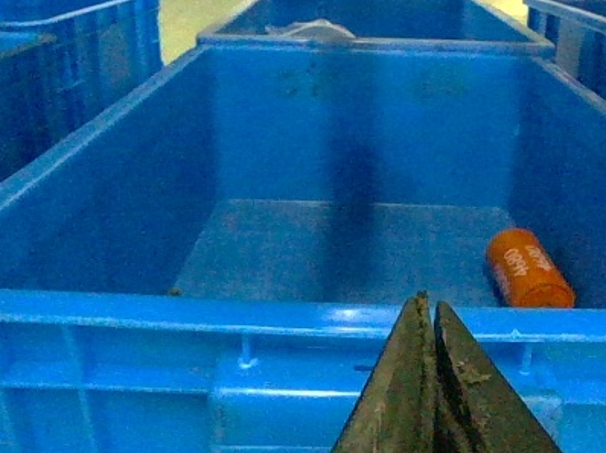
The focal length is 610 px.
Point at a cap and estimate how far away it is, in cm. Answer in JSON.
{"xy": [526, 269], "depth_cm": 43.3}
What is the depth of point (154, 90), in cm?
41.6
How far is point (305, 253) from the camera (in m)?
0.540
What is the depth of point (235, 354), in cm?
18.1
